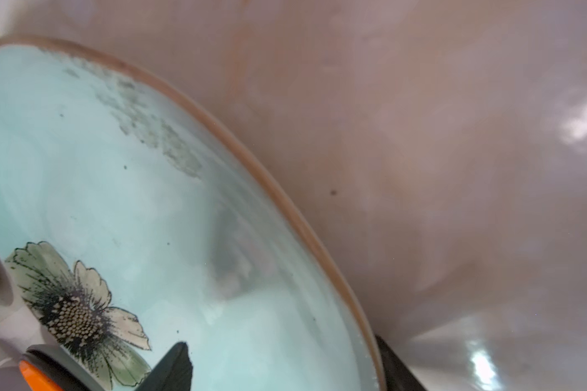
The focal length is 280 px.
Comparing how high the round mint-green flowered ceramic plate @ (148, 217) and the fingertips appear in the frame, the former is higher.
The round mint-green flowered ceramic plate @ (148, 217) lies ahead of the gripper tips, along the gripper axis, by 2.3 centimetres.
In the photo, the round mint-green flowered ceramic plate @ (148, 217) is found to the left of the gripper.
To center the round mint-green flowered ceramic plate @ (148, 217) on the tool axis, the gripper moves 4.4 centimetres to the left and 3.7 centimetres up.
